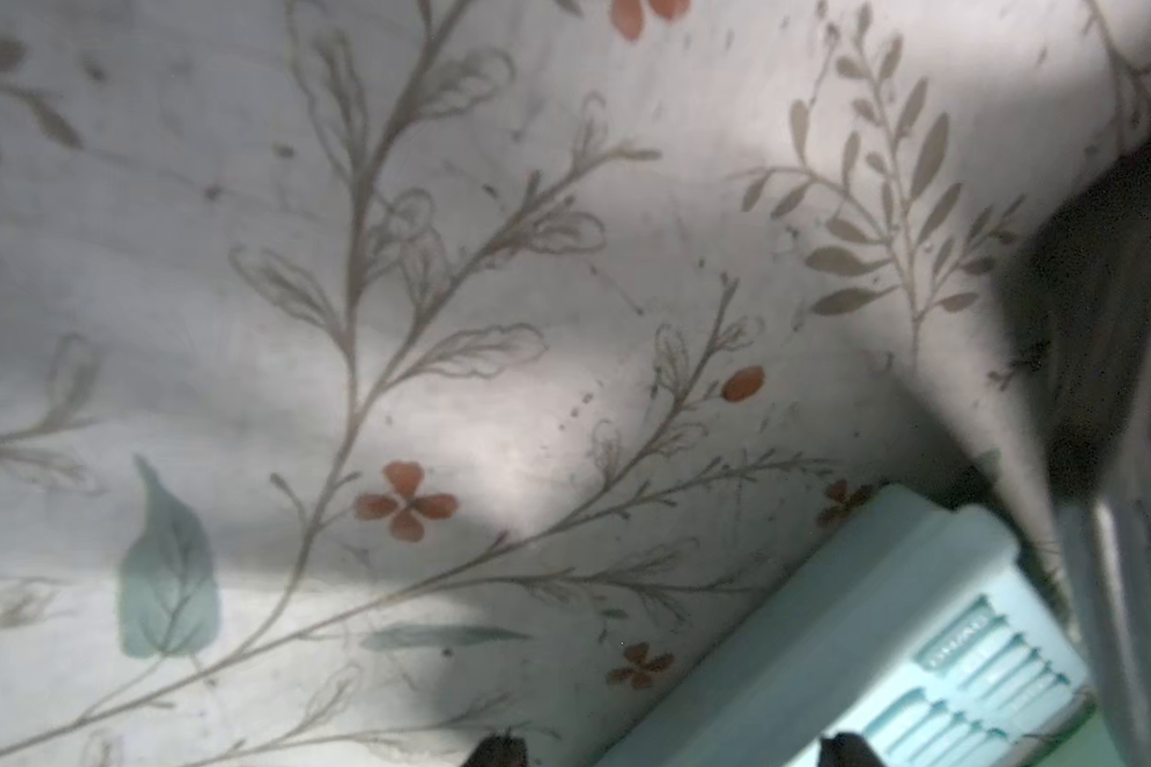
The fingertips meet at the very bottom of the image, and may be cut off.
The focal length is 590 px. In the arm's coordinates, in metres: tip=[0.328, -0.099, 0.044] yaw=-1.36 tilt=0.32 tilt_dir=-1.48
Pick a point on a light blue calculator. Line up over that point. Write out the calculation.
Light blue calculator: at (907, 644)
Where the gripper would land: (615, 623)
Offset right in the picture ≈ 0.044 m
Offset up in the picture ≈ 0.010 m (measured parallel to the ground, though from here the point appears below the landing spot)
Picture right, in the arm's axes = (cos(yaw), sin(yaw)) = (cos(-1.36), sin(-1.36)) = (0.209, -0.978)
Picture up, in the arm's axes = (-sin(yaw), cos(yaw)) = (0.978, 0.209)
Move = offset right × picture right + offset up × picture up = 0.044 × (0.209, -0.978) + 0.010 × (0.978, 0.209) = (0.019, -0.041) m
Goal = tip + move = (0.328, -0.099) + (0.019, -0.041) = (0.347, -0.140) m
Length of the move = √(0.019² + (-0.041)²) = 0.045 m
Lined up before the move (within 0.02 m)? 0.045 ≥ 0.02, so no
